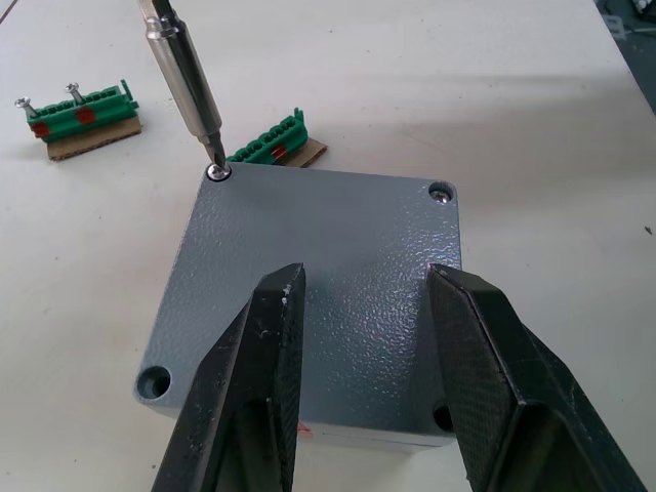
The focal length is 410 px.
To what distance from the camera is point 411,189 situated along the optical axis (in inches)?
4.63

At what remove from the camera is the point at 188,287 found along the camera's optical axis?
103mm

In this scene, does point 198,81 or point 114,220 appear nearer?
point 198,81

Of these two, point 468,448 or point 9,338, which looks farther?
point 9,338

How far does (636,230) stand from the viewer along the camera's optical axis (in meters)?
0.18

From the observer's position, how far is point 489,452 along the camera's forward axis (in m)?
0.06

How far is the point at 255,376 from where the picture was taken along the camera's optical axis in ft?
0.20

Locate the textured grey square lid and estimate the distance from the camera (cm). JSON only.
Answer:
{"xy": [319, 276], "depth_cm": 10.3}

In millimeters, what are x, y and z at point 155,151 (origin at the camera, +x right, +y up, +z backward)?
(-90, 48, -207)

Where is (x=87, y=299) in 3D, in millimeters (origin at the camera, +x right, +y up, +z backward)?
(-100, -23, -165)

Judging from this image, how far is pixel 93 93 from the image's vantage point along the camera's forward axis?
0.644 feet

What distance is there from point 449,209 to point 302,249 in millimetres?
43

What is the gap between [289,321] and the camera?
7.6 centimetres

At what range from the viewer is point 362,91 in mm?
227

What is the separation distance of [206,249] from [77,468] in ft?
0.31

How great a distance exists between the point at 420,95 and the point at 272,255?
159mm

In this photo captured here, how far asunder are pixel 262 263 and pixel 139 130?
5.69 inches

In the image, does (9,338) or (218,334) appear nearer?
(218,334)
